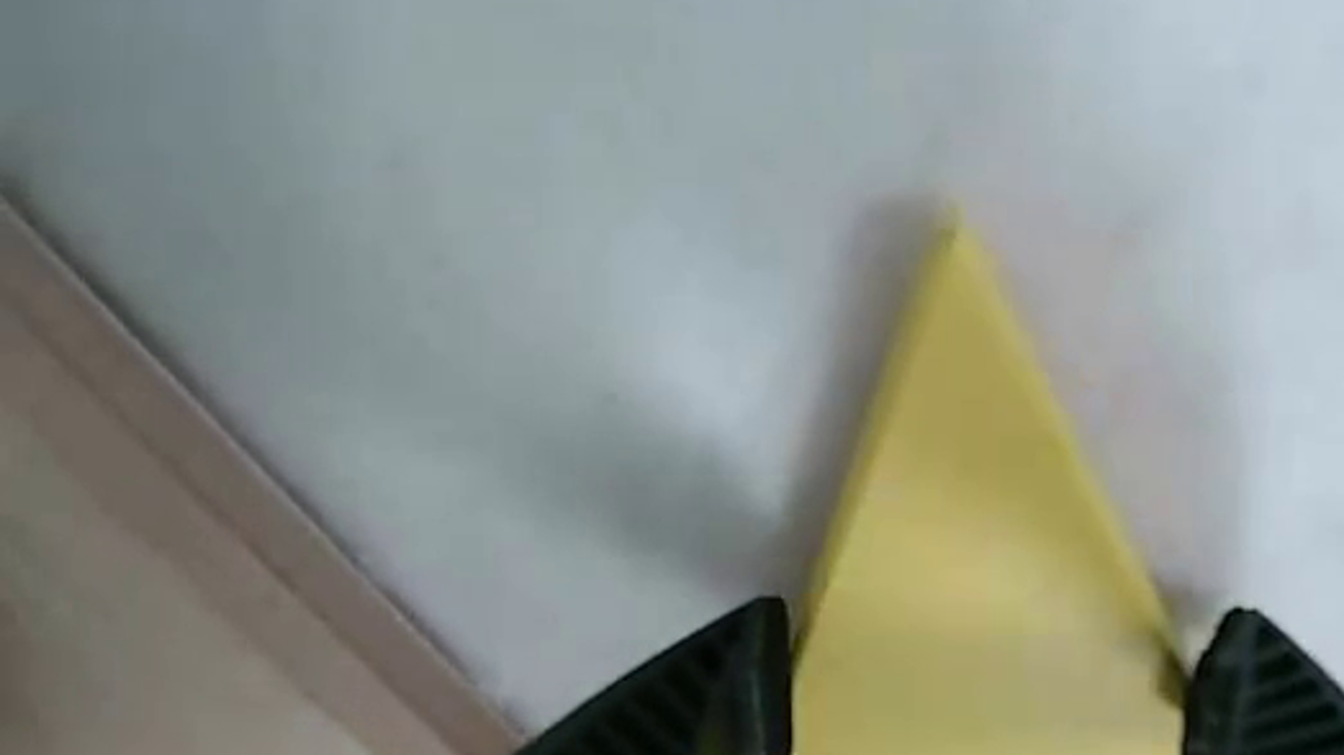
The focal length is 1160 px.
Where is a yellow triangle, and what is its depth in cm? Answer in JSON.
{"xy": [990, 532], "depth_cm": 11.4}
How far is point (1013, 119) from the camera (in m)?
0.100
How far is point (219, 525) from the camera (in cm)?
12.6
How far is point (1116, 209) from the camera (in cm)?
10.3
